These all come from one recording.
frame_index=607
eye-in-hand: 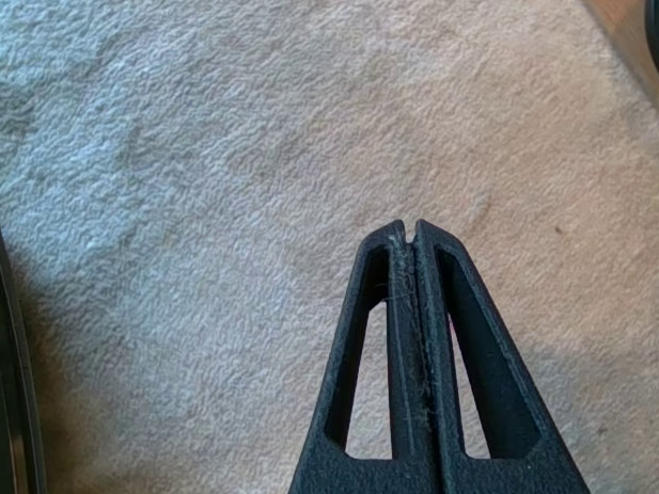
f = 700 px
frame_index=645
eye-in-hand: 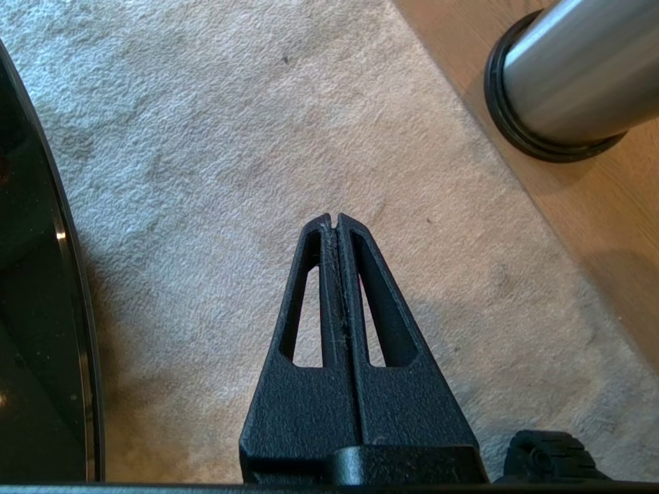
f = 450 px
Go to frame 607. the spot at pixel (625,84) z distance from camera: 0.65 m
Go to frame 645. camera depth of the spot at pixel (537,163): 0.68 m
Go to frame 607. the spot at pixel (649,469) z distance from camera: 0.62 m
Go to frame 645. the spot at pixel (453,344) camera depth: 0.65 m
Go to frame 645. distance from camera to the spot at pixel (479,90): 0.68 m
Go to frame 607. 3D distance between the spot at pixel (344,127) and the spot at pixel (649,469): 0.42 m
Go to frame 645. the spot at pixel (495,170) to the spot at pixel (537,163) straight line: 0.06 m
